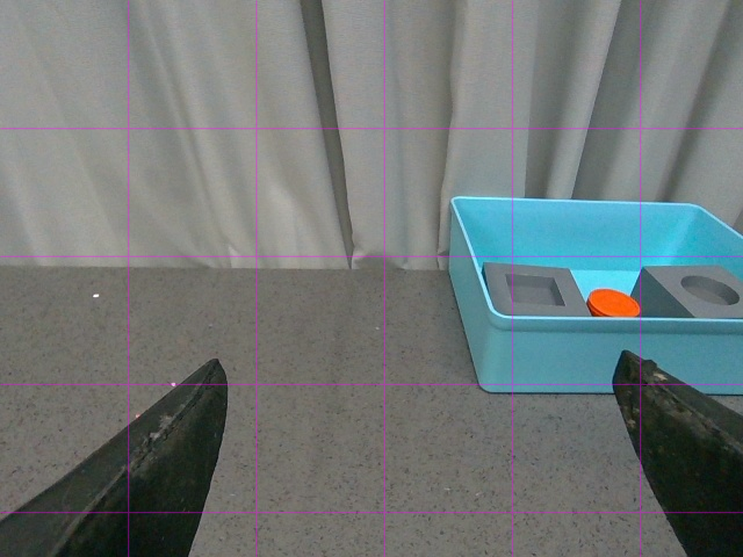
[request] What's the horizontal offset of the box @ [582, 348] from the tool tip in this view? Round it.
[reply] About 18 cm right, I think.
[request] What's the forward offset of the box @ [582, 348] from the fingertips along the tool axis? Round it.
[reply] The box @ [582, 348] is 24 cm ahead.
